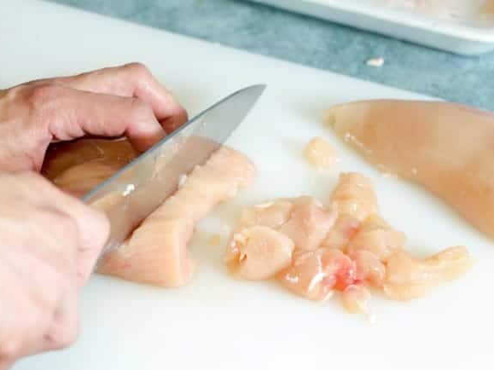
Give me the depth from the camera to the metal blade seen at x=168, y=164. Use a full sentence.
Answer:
The image puts the metal blade seen at x=168, y=164 at a depth of 0.673 metres.
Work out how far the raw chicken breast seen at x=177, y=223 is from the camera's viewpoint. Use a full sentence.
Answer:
The raw chicken breast seen at x=177, y=223 lies at roughly 0.651 metres from the camera.
